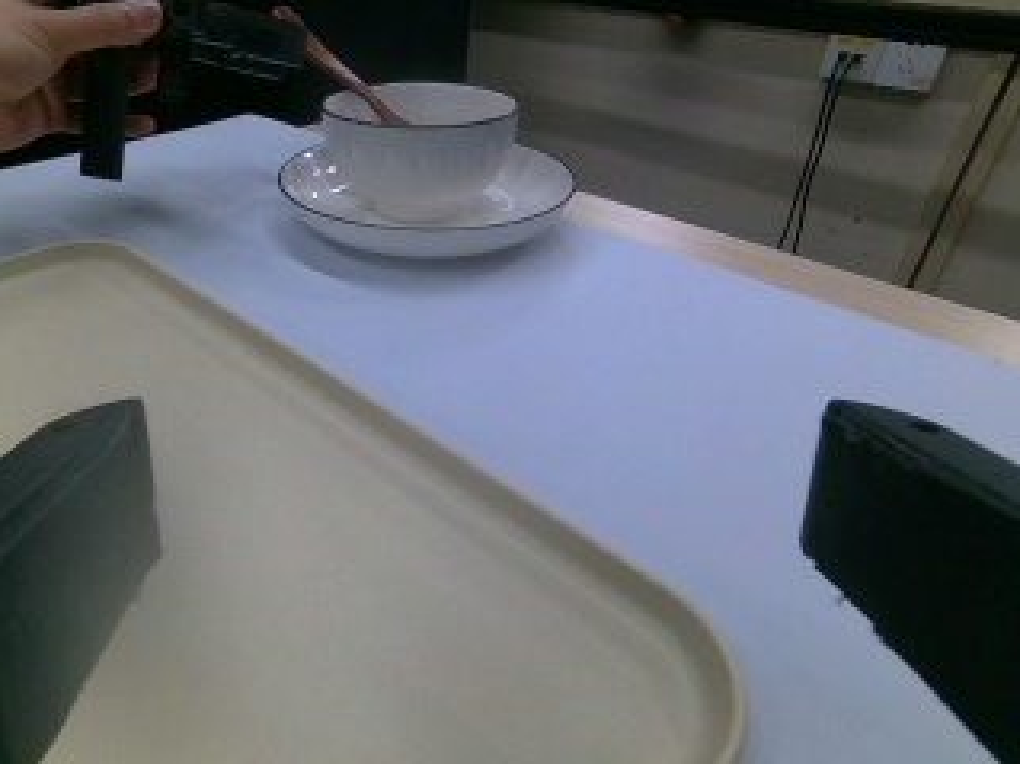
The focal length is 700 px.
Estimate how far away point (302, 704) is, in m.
0.18
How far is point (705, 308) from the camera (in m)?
0.35
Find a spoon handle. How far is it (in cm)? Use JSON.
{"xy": [321, 62], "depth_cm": 43.8}
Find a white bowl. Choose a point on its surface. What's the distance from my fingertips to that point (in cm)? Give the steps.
Where the fingertips would meet: at (472, 420), depth ≈ 11.2 cm
White bowl: at (420, 164), depth ≈ 37.2 cm
Forward = object depth - fingertip depth = 37.2 - 11.2 = 26.0 cm
Right of the fingertips ≈ -0.7 cm
Down from the fingertips ≈ -12.2 cm
Straight-line distance = √(forward² + right² + down²) = √(26.0² + (-0.7)² + (-12.2)²) = 28.7 cm
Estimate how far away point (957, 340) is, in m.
0.37
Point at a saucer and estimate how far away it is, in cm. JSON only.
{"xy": [478, 234], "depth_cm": 36.5}
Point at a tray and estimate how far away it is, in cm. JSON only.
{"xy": [378, 618], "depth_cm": 19.8}
